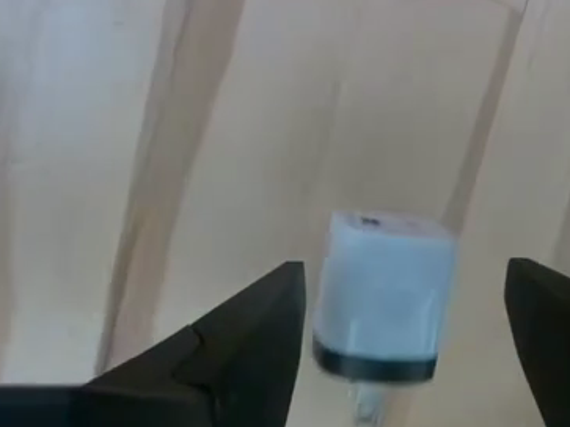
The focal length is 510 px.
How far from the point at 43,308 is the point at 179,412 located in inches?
3.59

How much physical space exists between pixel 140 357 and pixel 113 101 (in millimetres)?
71

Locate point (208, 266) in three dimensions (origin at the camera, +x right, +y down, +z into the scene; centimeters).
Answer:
(-1.9, 1.3, 13.3)

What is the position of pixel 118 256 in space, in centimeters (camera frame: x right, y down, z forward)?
(-3.9, 1.0, 12.9)

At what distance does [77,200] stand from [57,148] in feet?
0.041

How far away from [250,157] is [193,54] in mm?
27

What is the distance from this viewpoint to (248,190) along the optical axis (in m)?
0.129

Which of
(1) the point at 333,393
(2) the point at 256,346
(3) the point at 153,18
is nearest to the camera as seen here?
(2) the point at 256,346

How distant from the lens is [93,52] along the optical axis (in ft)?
0.386

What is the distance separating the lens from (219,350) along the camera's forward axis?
6.8 cm

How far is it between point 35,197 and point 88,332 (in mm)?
35

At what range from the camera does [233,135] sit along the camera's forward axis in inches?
4.94

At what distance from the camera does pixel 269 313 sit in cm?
8.0

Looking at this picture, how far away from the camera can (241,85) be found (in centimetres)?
12.3

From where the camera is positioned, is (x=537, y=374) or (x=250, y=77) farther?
(x=250, y=77)

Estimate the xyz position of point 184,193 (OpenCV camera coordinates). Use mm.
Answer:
(-24, -5, 127)

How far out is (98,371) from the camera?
0.445ft

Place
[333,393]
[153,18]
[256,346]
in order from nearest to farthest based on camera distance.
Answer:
1. [256,346]
2. [153,18]
3. [333,393]

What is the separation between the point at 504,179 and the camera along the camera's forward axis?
138 mm

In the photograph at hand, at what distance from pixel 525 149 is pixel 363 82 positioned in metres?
0.052

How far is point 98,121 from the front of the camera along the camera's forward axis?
121 mm

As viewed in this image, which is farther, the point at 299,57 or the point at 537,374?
the point at 299,57

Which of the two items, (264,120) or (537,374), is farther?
(264,120)
